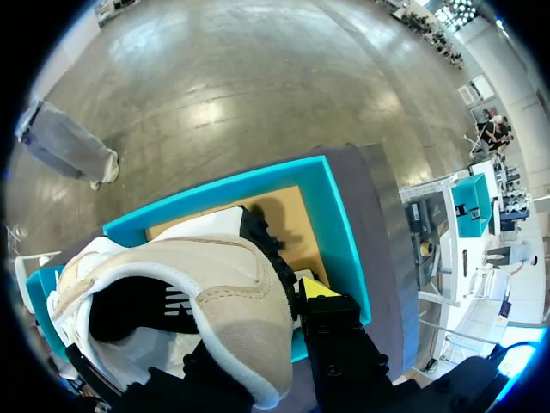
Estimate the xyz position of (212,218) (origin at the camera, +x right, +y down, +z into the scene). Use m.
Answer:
(-0.049, 0.005, 0.113)

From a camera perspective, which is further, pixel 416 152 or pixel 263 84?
pixel 416 152

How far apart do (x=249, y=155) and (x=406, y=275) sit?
1.13 m

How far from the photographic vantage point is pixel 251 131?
47.34 inches

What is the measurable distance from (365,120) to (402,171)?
0.63m

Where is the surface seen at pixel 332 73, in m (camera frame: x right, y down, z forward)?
(0.484, -1.484, 1.488)

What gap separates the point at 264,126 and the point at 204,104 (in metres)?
0.53

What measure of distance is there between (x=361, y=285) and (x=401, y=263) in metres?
0.30

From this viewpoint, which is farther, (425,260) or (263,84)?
(263,84)

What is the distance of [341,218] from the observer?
0.865 ft

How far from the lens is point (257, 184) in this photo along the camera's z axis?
282 millimetres

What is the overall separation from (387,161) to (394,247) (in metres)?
0.26

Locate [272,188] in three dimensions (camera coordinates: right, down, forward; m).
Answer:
(-0.027, -0.045, 0.346)

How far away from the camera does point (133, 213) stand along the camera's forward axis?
0.19 meters

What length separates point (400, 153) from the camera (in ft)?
5.12

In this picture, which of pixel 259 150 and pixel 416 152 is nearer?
pixel 259 150

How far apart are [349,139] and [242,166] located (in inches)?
36.23

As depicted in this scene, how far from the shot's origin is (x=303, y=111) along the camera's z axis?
133.0 cm

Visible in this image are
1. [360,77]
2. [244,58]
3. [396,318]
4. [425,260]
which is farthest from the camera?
[360,77]

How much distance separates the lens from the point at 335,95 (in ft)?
4.74

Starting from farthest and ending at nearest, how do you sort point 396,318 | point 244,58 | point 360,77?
point 360,77 → point 244,58 → point 396,318

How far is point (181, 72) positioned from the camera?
3.604 feet

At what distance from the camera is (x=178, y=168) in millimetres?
1049
